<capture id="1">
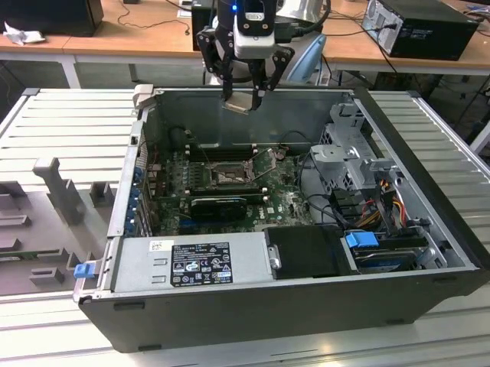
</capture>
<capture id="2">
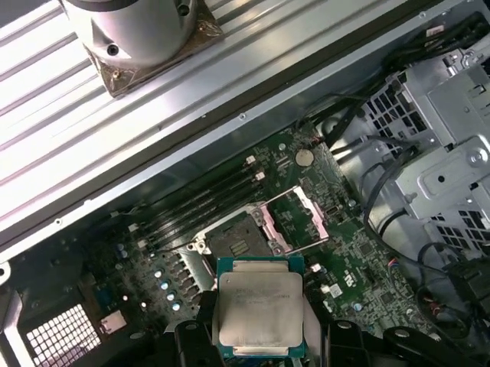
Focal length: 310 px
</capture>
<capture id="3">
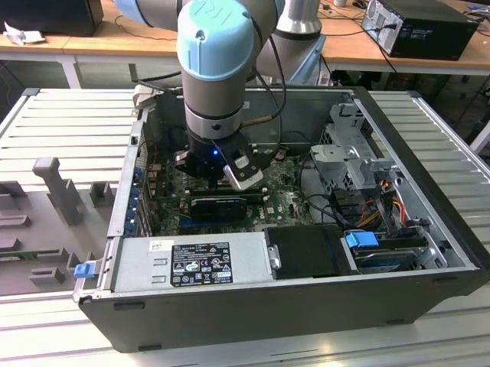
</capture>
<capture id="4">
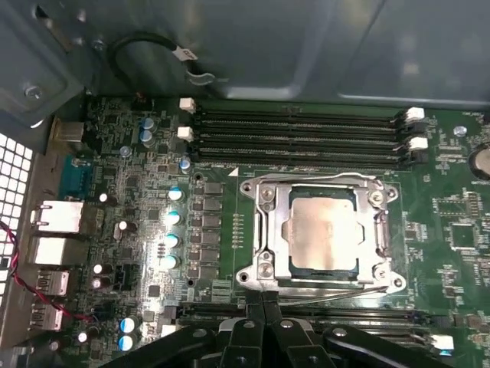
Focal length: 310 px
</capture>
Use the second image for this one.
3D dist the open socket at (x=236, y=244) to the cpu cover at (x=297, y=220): 74 millimetres
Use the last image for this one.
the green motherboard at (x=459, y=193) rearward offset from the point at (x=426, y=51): 38 millimetres
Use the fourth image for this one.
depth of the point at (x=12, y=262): 150 millimetres
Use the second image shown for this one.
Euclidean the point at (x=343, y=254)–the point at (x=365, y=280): 37 millimetres
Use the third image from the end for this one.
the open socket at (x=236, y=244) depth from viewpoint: 338 millimetres
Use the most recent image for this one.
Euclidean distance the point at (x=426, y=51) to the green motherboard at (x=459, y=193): 96 millimetres
